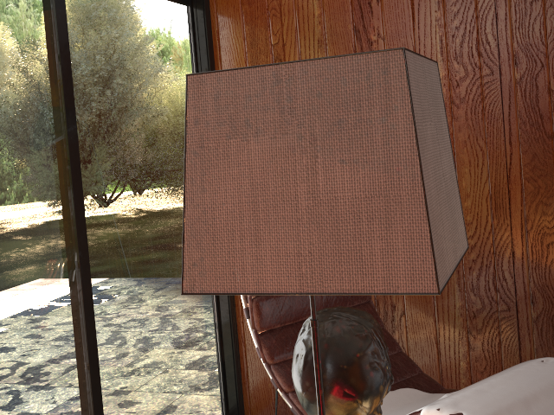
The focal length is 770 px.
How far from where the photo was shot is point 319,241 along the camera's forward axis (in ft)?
2.95

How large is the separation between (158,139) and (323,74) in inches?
82.8

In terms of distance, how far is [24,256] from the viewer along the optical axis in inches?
81.7

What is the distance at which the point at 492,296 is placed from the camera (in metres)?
3.04

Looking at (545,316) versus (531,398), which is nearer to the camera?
(531,398)

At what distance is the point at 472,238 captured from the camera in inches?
120

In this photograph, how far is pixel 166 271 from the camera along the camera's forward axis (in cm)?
295

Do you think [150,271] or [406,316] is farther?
[406,316]

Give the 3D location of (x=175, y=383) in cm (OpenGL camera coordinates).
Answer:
(-39, -68, -298)

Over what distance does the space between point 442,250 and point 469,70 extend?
86.5 inches

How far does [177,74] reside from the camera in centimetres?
311

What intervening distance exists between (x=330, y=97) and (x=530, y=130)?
2226mm

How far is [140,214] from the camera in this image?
109 inches

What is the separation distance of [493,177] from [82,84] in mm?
1580

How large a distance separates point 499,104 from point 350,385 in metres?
2.21

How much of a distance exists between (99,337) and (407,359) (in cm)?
107

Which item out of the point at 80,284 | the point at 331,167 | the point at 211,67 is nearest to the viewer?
the point at 331,167

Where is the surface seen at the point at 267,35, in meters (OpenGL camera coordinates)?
(-0.04, 0.73, -3.22)

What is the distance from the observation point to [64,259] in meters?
2.25

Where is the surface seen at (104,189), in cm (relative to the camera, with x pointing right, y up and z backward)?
(-58, 6, -255)

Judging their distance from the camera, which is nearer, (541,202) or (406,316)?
(541,202)

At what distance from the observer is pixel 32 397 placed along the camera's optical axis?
209 cm

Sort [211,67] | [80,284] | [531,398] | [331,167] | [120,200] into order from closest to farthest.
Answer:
1. [331,167]
2. [531,398]
3. [80,284]
4. [120,200]
5. [211,67]
